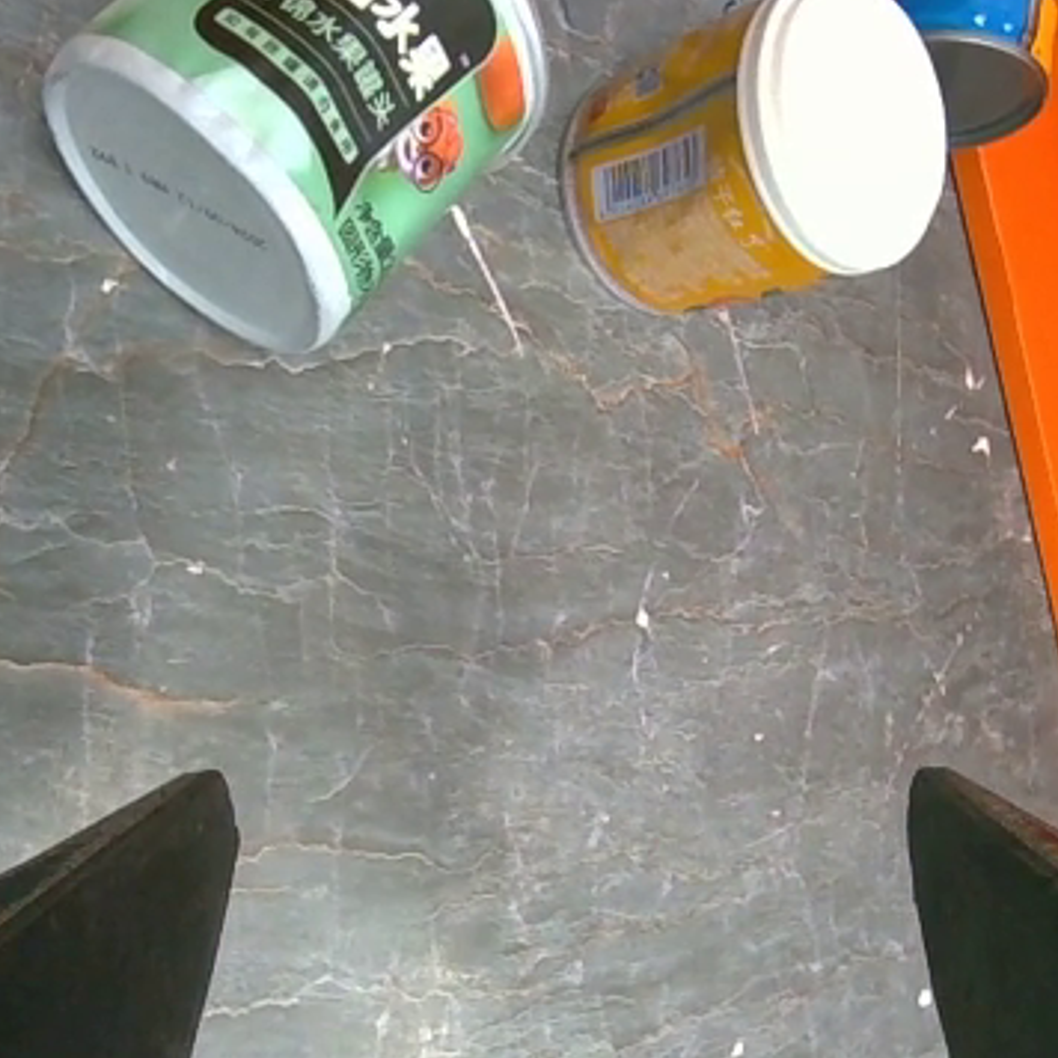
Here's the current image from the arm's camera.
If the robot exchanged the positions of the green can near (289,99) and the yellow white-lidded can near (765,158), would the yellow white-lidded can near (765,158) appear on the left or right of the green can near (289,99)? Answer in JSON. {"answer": "left"}
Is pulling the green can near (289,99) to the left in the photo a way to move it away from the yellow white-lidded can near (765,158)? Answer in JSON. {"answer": "yes"}
